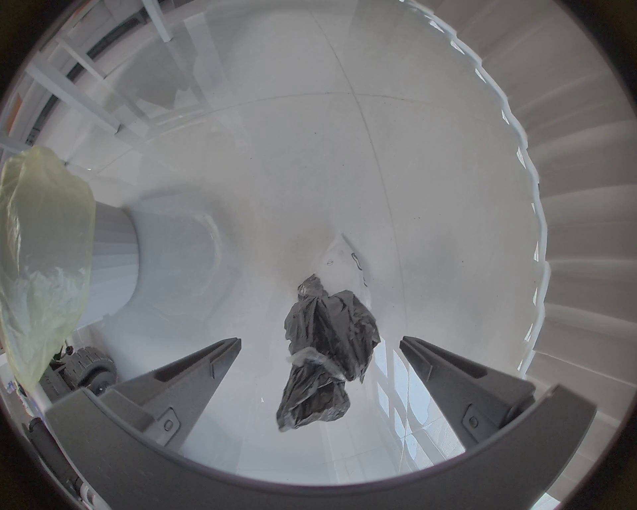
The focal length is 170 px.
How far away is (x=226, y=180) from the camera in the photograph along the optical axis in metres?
0.189

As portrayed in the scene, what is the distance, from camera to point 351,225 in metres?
0.208

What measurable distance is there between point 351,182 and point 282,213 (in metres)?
0.095

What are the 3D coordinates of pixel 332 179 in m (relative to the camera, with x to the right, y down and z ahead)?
(0.018, -0.094, 0.203)

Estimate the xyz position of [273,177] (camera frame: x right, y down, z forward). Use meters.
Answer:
(-0.055, -0.094, 0.195)

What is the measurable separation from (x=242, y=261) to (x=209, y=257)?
44mm

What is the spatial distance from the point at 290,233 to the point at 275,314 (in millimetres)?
103

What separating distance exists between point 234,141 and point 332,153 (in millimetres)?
131

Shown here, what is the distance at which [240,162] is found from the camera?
189 mm

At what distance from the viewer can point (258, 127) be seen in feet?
0.629

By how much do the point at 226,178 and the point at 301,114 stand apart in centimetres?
13.5

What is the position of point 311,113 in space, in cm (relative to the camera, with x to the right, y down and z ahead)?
(-1.0, -19.8, 19.9)

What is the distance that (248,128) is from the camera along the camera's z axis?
0.190 m

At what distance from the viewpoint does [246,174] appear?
19.1 cm

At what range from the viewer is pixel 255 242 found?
7.78 inches

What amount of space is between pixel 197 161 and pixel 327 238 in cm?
20.6

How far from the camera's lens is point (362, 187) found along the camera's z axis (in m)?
0.209

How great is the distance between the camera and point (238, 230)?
19.4cm
